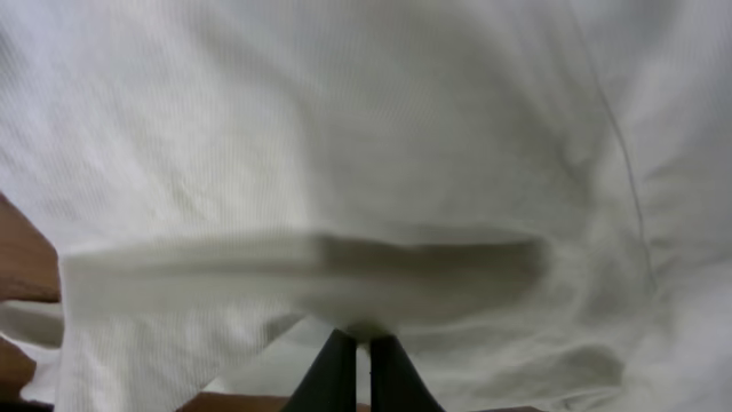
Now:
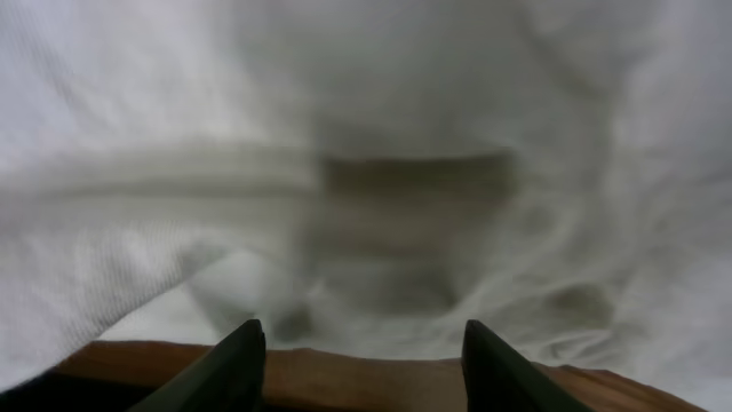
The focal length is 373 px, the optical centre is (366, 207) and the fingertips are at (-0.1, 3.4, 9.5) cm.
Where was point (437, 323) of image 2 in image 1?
[465, 379]
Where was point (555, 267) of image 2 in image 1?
[572, 330]
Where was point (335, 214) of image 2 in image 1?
[388, 289]
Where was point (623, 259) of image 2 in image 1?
[634, 324]
